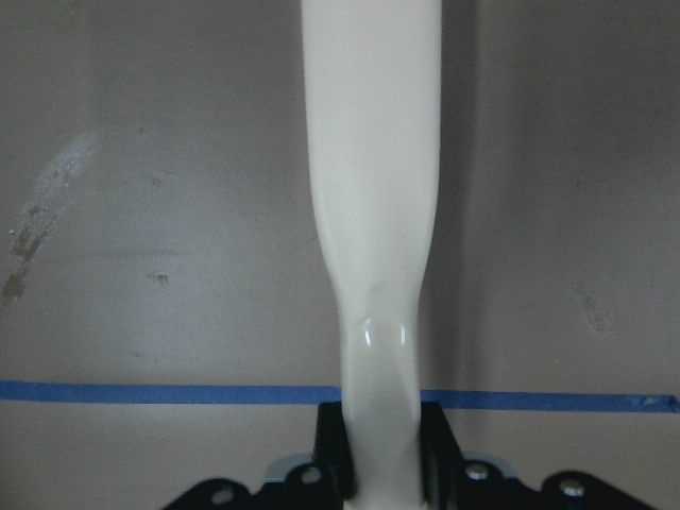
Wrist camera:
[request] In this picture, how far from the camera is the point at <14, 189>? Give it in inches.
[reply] Approximately 8.2 inches.
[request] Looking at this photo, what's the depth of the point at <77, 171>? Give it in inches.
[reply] Approximately 8.2 inches.
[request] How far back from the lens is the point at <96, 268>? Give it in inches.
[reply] Approximately 8.5 inches.
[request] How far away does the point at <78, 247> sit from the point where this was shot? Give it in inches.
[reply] Approximately 8.4 inches.
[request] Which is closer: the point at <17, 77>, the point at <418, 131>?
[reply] The point at <418, 131>.
